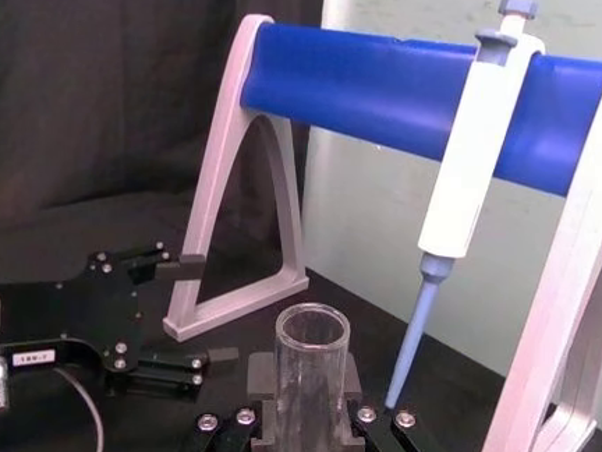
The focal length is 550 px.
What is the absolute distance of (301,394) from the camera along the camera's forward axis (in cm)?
13.5

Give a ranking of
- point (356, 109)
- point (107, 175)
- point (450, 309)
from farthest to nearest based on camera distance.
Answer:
1. point (450, 309)
2. point (107, 175)
3. point (356, 109)

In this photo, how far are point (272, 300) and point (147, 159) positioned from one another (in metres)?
0.336

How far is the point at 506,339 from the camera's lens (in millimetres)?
821

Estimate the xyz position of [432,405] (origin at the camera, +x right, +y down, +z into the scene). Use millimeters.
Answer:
(103, 140, 448)

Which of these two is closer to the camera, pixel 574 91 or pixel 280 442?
pixel 280 442

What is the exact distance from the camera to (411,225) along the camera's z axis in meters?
0.882

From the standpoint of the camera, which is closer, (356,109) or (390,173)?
(356,109)

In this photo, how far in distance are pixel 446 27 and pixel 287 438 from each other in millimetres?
724

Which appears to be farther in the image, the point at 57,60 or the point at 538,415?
the point at 57,60

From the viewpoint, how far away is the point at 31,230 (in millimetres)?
658

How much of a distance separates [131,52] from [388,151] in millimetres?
416

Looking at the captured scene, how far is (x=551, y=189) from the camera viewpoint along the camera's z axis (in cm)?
29.0

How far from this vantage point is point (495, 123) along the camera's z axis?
0.922ft

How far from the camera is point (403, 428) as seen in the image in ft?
0.463

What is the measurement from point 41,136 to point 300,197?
1.577 feet

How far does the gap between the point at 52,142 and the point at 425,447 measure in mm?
673

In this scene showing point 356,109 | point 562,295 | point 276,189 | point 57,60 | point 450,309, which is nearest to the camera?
point 562,295

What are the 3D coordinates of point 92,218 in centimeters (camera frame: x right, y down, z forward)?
(-27.4, -1.0, 70.4)

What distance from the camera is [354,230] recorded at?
0.970 m

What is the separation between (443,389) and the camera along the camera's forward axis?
46.6 centimetres

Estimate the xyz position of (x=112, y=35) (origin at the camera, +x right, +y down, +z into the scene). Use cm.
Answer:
(-24.2, -24.4, 67.2)

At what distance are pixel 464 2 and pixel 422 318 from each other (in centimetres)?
55.6
